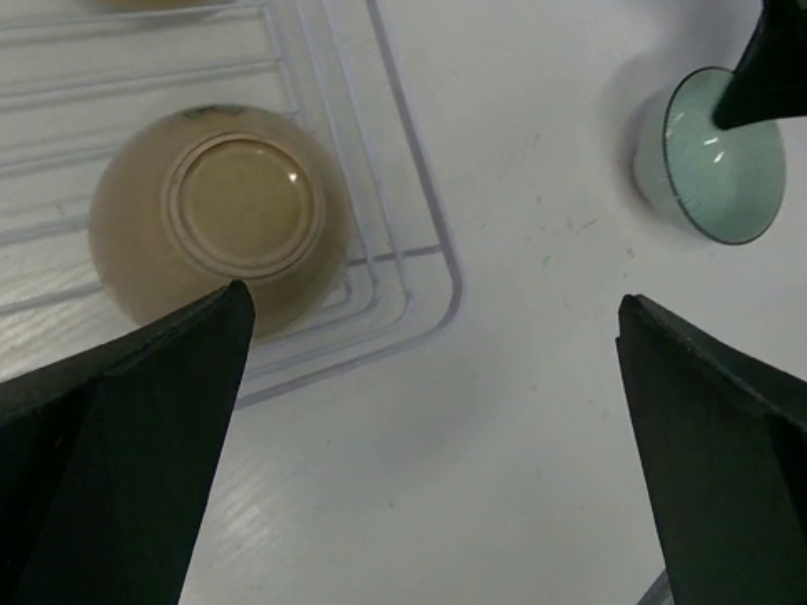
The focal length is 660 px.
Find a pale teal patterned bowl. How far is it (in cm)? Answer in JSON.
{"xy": [715, 181], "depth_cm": 44.9}
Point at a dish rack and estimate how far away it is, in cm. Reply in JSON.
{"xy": [44, 77], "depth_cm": 30.8}
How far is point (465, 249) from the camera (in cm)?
39.2
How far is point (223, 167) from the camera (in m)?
0.252
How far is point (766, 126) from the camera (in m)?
0.438
